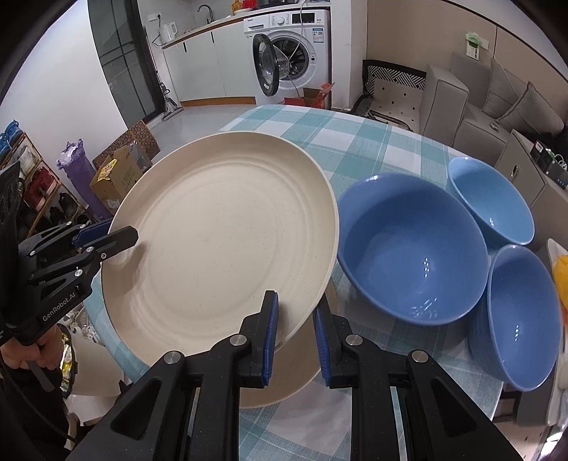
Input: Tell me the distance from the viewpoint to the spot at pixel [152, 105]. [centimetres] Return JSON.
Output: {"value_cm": 160.8}
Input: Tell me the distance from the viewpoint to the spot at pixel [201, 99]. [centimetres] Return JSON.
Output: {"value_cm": 174.8}
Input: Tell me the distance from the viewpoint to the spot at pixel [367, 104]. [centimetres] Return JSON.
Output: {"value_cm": 145.1}
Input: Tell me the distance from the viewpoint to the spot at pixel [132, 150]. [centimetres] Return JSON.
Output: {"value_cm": 104.8}
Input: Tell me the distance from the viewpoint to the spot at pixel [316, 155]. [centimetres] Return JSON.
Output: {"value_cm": 37.9}
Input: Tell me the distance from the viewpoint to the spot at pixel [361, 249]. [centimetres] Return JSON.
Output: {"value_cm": 24.1}
